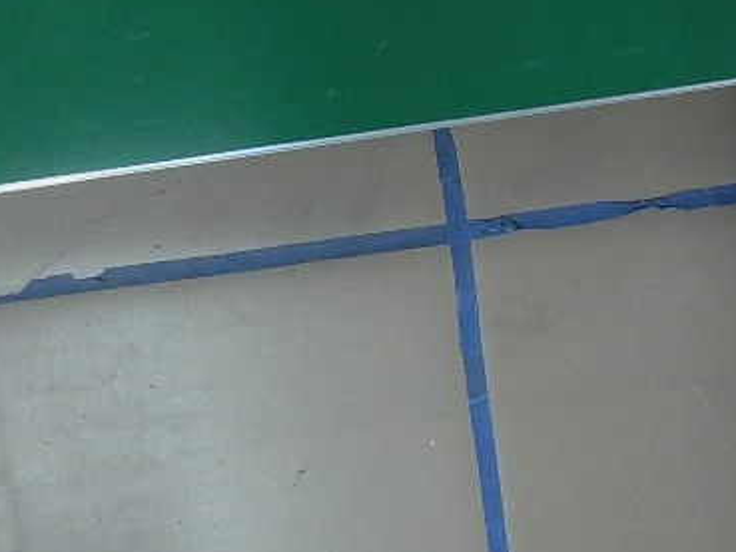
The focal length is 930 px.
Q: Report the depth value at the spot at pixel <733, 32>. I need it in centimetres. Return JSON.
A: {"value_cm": 36.3}
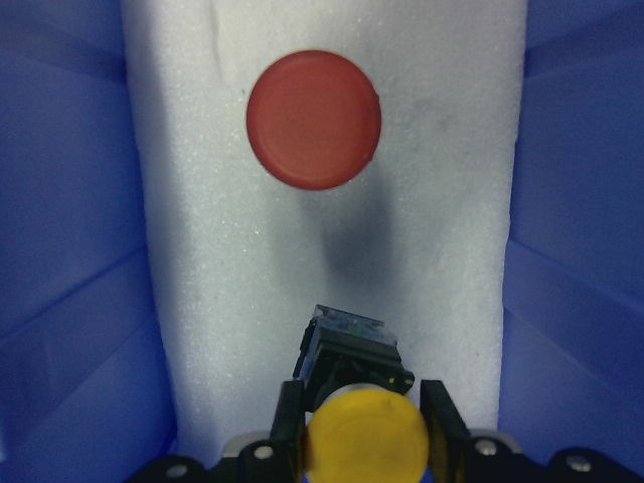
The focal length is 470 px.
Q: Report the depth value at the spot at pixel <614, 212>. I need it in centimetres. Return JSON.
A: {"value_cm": 14.6}
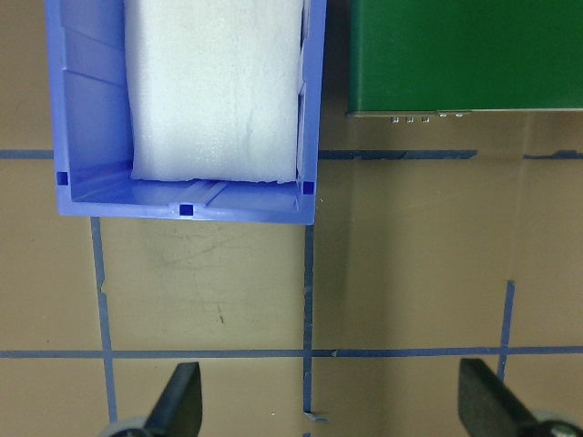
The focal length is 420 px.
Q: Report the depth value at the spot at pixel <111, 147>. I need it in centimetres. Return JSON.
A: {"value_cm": 39.1}
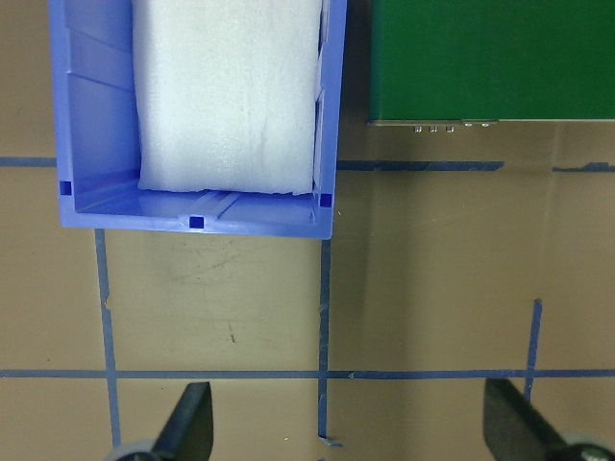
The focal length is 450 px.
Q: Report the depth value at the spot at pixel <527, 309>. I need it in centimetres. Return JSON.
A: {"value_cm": 50.1}
